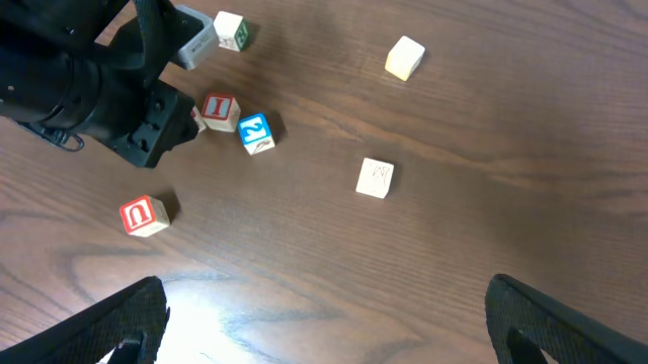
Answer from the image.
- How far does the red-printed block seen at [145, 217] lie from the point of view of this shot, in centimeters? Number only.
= 31.9
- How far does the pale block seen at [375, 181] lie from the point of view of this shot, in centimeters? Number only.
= 32.4
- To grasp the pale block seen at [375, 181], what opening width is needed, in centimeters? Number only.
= 3.0
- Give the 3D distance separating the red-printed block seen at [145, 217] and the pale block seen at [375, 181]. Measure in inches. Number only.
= 9.0
